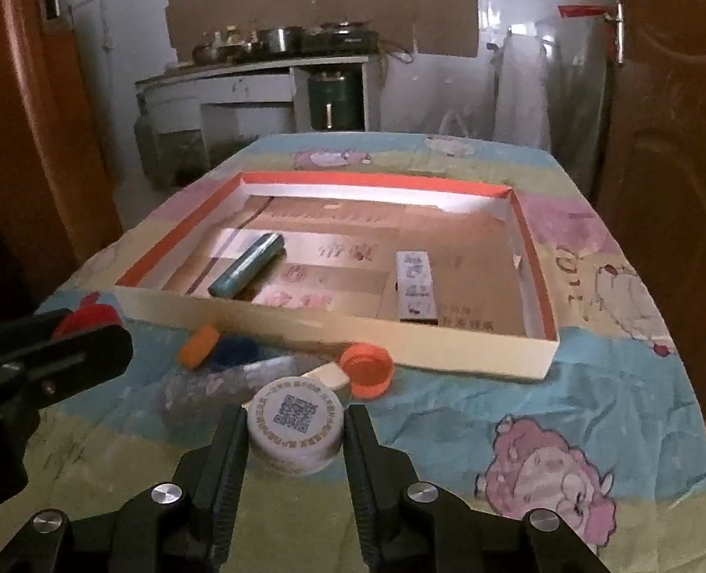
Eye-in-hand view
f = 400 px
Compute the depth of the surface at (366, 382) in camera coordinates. 0.211 m
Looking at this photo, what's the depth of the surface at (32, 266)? 0.292 m
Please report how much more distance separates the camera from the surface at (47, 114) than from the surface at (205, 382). 0.070 m
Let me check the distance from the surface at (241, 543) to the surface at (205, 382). 0.089 m
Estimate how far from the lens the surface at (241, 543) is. 0.145 m
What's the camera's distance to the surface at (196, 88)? 1.677 m
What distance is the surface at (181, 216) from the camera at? 0.420 m
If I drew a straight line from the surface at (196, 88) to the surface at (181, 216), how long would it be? 1.631 m
